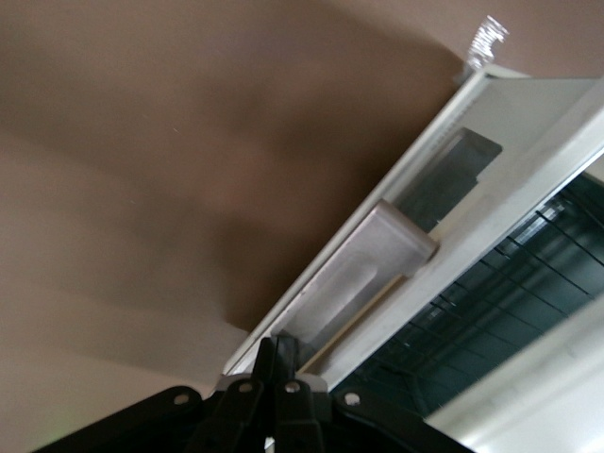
Q1. how far between the spot at (491, 23) and the spot at (545, 45)
In inches, please. Reply in plain English.
A1. The distance separating the spot at (491, 23) and the spot at (545, 45) is roughly 2.0 inches.

Q2. Tell me: the spot at (30, 16) or the spot at (228, 350), which is nearer the camera? Reply in plain English.
A2. Between the spot at (30, 16) and the spot at (228, 350), the one more in the foreground is the spot at (30, 16).

Q3. If you measured from the camera, would the spot at (228, 373) or the spot at (545, 45) be closer? Reply in plain English.
A3. Checking the spot at (228, 373) against the spot at (545, 45), the one with less depth is the spot at (545, 45).

Q4. What's the range from the camera to the spot at (446, 121) (inches)? Reply in plain English.
A4. The spot at (446, 121) appears at a camera distance of 10.2 inches.

Q5. Depth of the spot at (491, 23) from the viewer (inches)? Reply in plain English.
A5. Seen from the camera, the spot at (491, 23) lies at a depth of 10.1 inches.

Q6. distance from camera to the spot at (584, 24) (inches)? Reply in plain English.
A6. The camera sees the spot at (584, 24) at a depth of 10.6 inches.

